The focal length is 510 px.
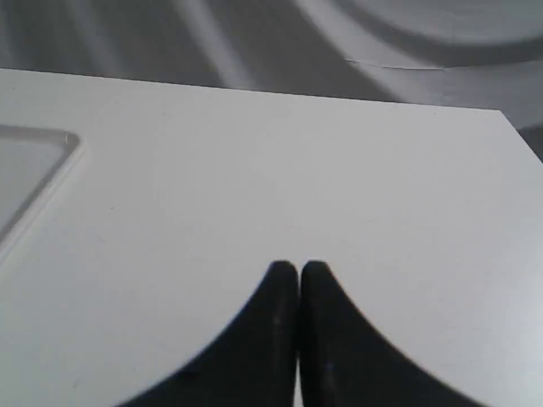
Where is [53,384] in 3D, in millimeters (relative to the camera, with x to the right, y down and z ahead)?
(-121, 100, 291)

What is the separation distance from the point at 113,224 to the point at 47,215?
0.052 m

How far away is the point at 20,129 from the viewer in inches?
20.22

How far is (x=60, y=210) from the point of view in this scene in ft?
1.377

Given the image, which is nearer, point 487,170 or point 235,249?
point 235,249

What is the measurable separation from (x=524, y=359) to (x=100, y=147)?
1.353ft

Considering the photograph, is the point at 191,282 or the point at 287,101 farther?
the point at 287,101

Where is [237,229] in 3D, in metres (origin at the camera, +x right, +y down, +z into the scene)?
(-0.028, 0.022, 0.425)

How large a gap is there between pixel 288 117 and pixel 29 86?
30.5 centimetres

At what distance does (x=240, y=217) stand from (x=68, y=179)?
0.157m

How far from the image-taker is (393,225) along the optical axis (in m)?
0.455

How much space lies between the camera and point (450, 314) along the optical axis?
370mm

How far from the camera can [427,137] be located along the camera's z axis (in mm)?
615

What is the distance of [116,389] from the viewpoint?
292 mm

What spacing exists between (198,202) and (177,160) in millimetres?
73

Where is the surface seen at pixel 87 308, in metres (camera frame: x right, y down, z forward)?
(-0.119, 0.069, 0.339)

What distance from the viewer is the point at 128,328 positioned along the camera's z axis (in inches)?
12.95

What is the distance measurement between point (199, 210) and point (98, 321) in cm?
13.9

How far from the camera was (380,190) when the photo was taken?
1.646 ft

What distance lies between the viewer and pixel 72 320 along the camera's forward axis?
1.081ft

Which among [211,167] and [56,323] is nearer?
[56,323]
